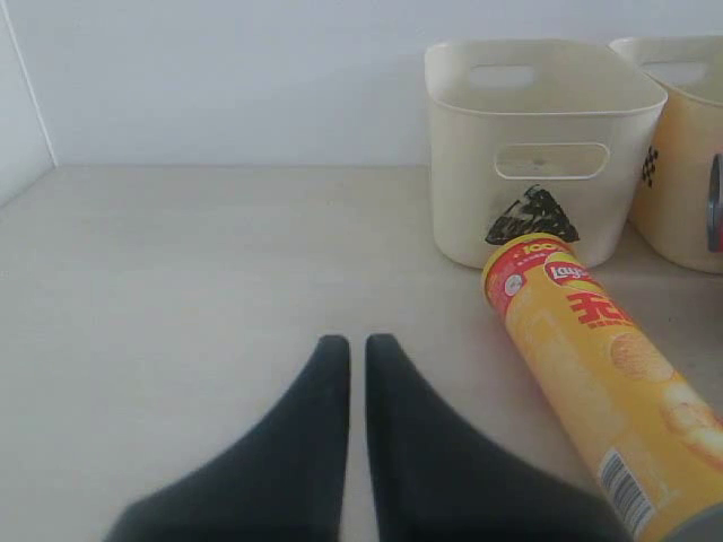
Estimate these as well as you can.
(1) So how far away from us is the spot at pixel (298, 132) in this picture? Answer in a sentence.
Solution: It's roughly 66.7 centimetres from the lens.
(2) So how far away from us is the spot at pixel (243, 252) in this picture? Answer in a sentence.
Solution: It's roughly 51.4 centimetres from the lens.
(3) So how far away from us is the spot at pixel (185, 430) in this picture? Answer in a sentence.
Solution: It's roughly 33.1 centimetres from the lens.
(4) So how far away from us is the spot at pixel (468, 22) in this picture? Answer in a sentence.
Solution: It's roughly 58.1 centimetres from the lens.
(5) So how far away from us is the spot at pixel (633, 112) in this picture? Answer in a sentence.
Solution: It's roughly 37.5 centimetres from the lens.
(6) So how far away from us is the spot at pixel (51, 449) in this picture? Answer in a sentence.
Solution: It's roughly 32.0 centimetres from the lens.
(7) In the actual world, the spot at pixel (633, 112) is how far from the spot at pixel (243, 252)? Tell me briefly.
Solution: Close to 33.5 centimetres.
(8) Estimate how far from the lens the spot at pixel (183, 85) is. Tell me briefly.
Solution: About 64.7 centimetres.
